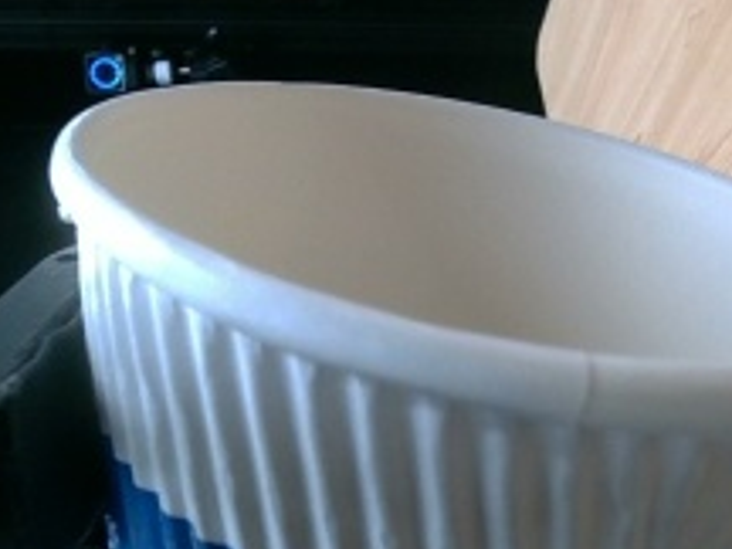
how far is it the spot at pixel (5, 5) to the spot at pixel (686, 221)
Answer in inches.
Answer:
58 in
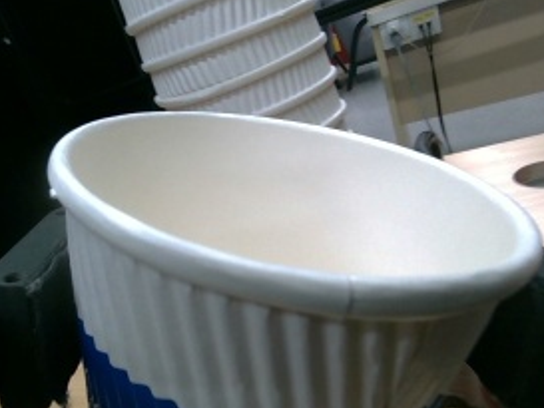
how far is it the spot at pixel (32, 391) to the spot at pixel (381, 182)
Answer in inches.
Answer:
3 in
